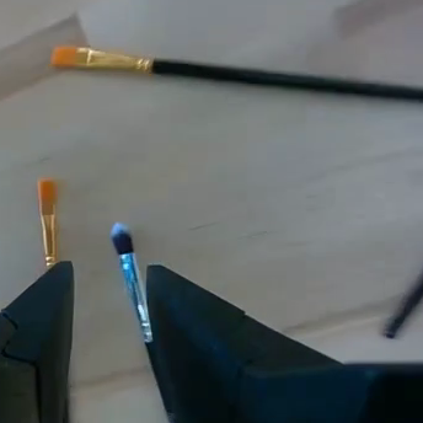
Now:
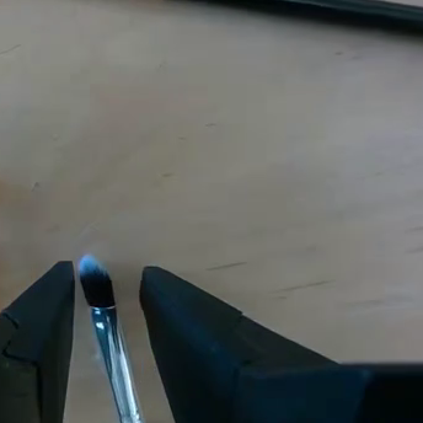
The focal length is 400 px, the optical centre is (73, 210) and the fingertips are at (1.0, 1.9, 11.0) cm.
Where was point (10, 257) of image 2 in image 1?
[71, 228]
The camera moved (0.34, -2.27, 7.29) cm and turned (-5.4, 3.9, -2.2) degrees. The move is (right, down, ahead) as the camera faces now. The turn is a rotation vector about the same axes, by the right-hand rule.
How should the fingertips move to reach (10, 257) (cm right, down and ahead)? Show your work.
Match in image 1: (71, 228)
Lens distortion: small
Corrected for the turn = (71, 228) rotated by (5.4, -3.9, 2.2) degrees = (44, 190)
Parallax in y = 190 − 257 = -67 px
Pixels from centre = 190 − 210 = -20 px
Depth = (focal length × move down − pixels from centre × move ahead) ÷ parallax = (400 × (-2.27) − (-20) × 7.29) ÷ (-67) = (-908 − (-145.8)) ÷ (-67) = -762.2 ÷ (-67) = 11.4 cm
Right of the camera = (x − centre x) × depth ÷ focal length = (10 − 73) × 11.4 ÷ 400 = -1.8 cm
Down from the camera = (y − centre y) × depth ÷ focal length = (257 − 210) × 11.4 ÷ 400 = 1.3 cm
Offset = (right, down, depth) − fingertips = (-1.8, 1.3, 11.4) − (1.0, 1.9, 11.0) = (-2.8, -0.6, 0.4) cm
Between the fingers? maybe
